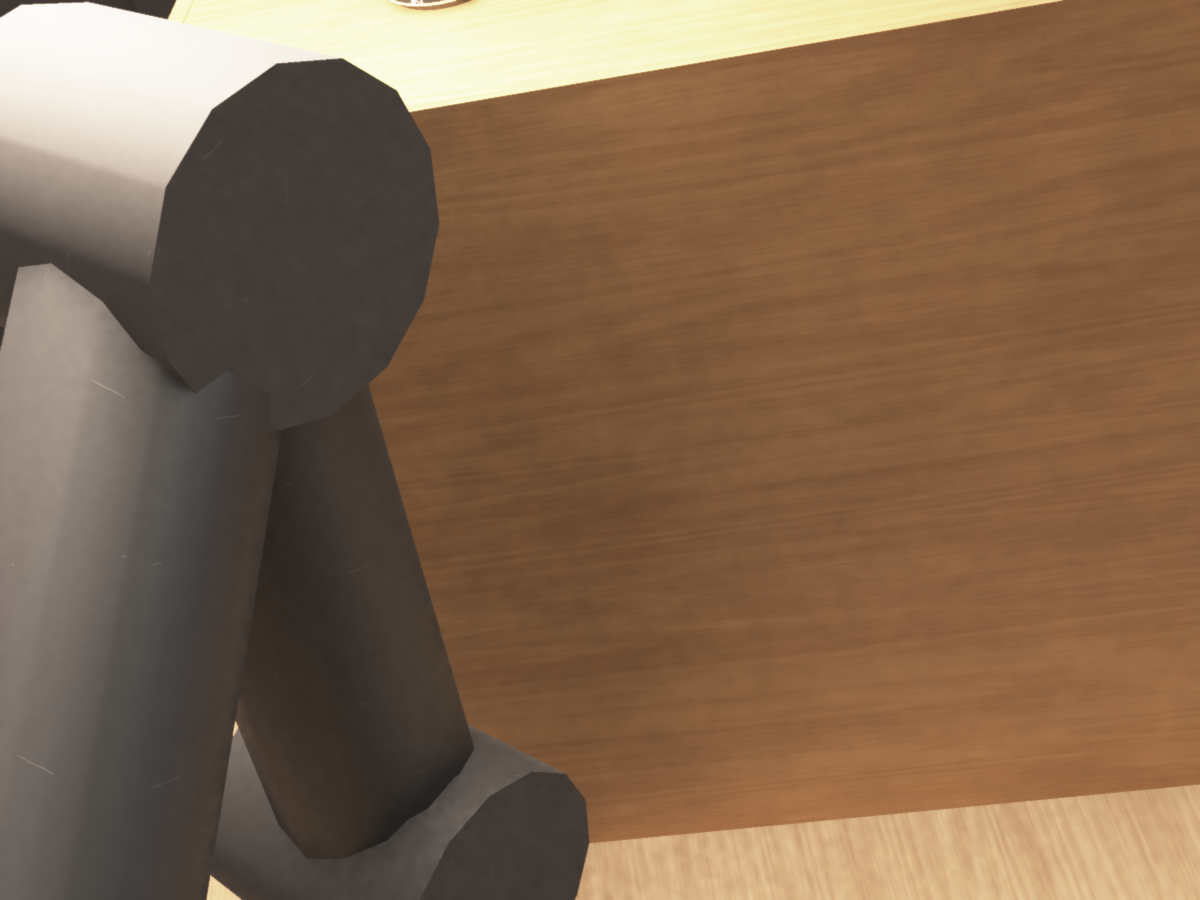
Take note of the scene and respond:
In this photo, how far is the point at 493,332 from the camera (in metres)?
0.642

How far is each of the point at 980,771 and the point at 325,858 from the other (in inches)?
13.76

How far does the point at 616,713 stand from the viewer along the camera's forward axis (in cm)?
79.4

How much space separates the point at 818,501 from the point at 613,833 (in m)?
0.254

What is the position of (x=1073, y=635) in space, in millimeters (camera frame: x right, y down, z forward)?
(212, 83, 748)

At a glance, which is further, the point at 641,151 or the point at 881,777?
the point at 881,777

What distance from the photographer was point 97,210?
43.2cm

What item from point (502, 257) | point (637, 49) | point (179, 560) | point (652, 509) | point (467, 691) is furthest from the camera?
point (467, 691)

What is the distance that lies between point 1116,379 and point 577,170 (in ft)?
0.747

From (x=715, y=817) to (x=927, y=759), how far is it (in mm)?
113

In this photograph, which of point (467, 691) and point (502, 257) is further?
point (467, 691)

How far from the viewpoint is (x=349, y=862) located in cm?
60.9

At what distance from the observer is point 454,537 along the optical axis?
71.8 cm

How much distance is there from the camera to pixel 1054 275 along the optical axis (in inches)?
24.26

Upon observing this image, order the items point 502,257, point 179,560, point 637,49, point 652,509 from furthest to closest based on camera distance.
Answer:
1. point 652,509
2. point 502,257
3. point 637,49
4. point 179,560

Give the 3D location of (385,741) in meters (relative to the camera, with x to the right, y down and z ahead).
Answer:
(-0.075, 0.102, 0.581)

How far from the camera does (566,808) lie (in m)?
0.651

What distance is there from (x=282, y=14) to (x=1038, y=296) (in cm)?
31.3

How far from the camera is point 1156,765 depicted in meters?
0.808

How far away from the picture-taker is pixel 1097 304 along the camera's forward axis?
2.049 feet

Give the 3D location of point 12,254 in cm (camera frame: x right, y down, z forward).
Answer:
(-16.2, -5.4, 45.9)

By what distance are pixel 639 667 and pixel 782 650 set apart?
66mm
